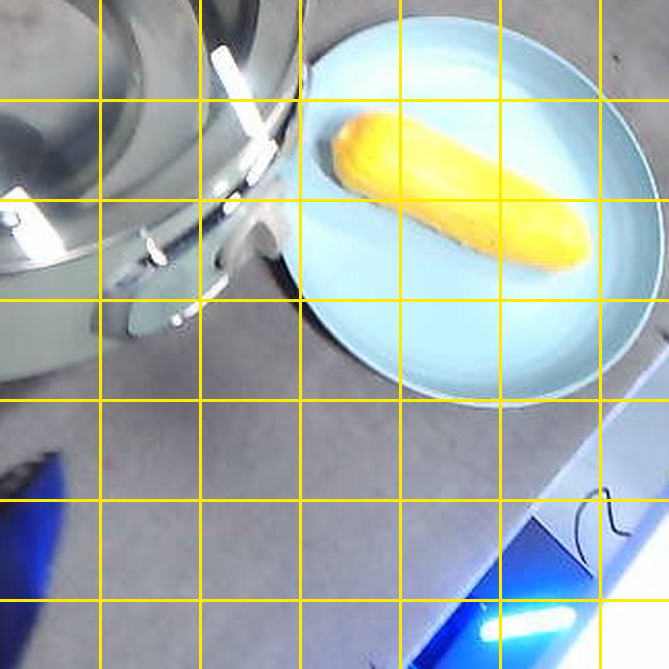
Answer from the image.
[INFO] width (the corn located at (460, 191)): 1.6 in.
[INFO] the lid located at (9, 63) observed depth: 15.0 in.
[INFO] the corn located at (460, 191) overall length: 5.3 in.
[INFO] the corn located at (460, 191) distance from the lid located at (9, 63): 7.8 in.
